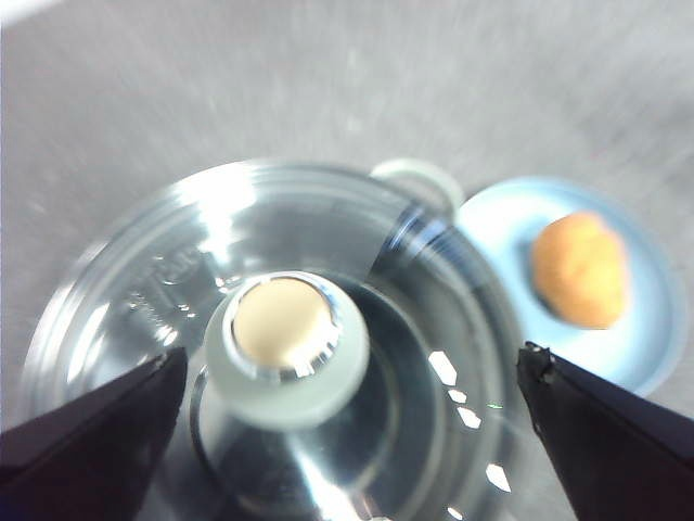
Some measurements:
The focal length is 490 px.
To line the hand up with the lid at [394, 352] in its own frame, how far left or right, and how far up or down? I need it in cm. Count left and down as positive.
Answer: -2.8, 11.0
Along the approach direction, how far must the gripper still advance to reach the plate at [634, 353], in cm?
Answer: 22.9
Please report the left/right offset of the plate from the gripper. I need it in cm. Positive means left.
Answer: -22.3
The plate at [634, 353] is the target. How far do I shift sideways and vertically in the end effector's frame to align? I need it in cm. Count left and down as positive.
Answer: -22.3, 13.5
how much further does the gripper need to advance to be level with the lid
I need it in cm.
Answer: 18.8
